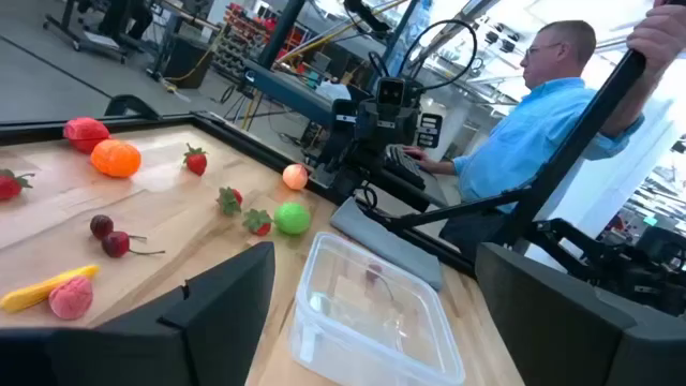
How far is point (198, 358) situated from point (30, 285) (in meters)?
0.249

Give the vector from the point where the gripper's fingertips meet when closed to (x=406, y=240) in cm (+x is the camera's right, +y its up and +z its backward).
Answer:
(11.8, -7.4, -62.4)

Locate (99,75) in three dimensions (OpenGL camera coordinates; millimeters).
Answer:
(-2128, 1046, -2962)

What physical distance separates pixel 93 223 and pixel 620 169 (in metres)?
3.912

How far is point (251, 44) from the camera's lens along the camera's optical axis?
149.78 inches

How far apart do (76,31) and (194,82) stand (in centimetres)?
114.8

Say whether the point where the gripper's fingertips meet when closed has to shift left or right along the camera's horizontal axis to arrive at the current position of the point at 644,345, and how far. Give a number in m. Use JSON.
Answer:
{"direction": "right", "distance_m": 0.037}

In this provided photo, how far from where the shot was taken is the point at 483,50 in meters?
4.403

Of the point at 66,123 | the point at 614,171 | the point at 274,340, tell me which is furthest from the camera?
the point at 614,171

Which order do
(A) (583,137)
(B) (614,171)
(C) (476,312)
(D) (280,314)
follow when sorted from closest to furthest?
(D) (280,314) → (C) (476,312) → (A) (583,137) → (B) (614,171)

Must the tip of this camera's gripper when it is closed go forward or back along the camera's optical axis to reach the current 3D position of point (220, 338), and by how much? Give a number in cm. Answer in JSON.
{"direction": "back", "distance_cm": 3.9}

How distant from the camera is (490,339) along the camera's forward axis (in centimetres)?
51.1

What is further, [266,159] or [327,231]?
[266,159]

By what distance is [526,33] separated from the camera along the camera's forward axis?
13.725ft

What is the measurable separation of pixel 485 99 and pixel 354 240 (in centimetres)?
449.4

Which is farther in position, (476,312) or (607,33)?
(607,33)

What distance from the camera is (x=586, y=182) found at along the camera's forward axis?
10.691 feet

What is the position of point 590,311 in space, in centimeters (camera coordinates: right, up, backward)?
(4.5, -2.1, -6.4)

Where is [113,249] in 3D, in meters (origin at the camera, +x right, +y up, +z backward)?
(-0.191, -0.043, -0.282)

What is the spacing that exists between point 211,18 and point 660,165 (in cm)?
463.5

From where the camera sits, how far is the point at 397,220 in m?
0.745

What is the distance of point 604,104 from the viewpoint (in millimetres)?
647

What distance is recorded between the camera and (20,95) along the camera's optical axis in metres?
2.109

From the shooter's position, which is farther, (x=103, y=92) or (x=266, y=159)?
(x=103, y=92)

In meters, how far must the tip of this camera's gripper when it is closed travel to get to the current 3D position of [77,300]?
0.231

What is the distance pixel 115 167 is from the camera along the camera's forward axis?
15.35 inches

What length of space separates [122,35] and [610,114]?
460.3cm
